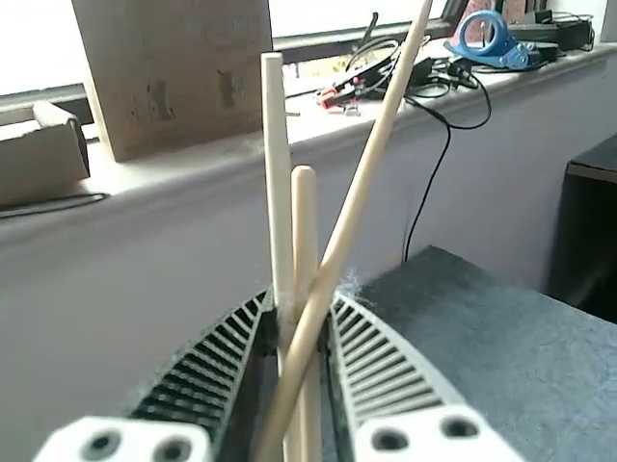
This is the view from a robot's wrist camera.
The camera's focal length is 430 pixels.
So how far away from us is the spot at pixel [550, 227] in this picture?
The depth is 109.0 centimeters.
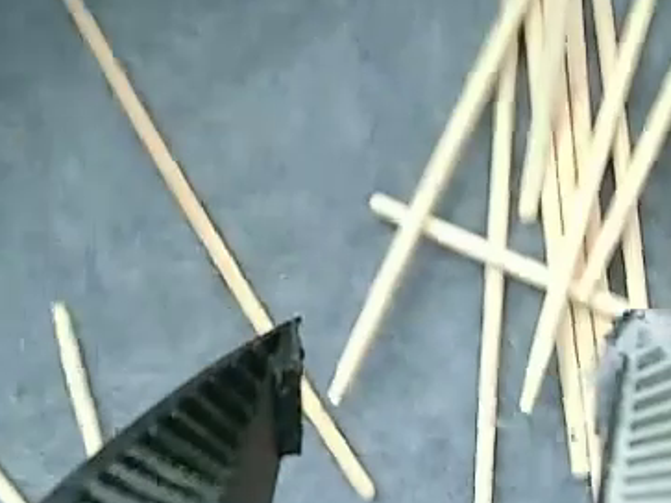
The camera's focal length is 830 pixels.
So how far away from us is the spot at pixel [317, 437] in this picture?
The depth is 27.4 centimeters.
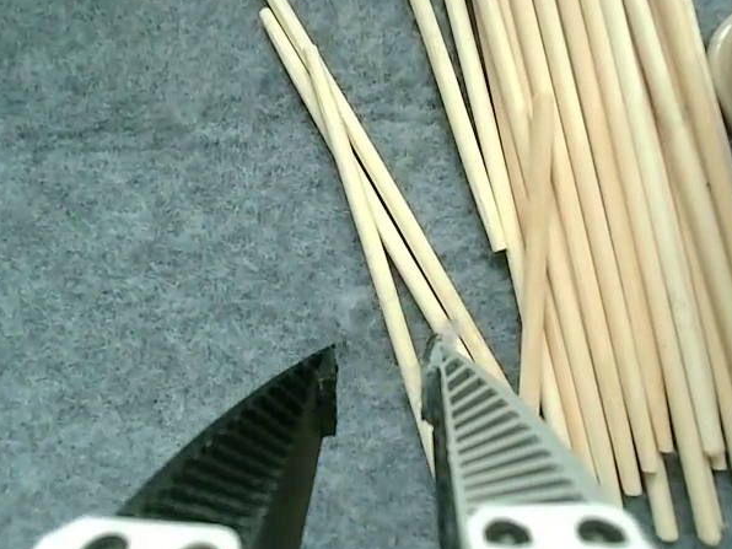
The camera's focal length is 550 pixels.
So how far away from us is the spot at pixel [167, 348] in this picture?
The depth is 18.1 centimeters.
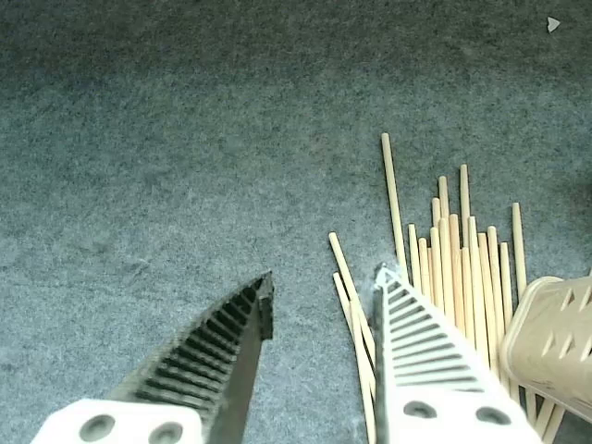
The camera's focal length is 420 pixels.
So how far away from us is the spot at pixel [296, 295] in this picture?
The depth is 29.8 centimeters.
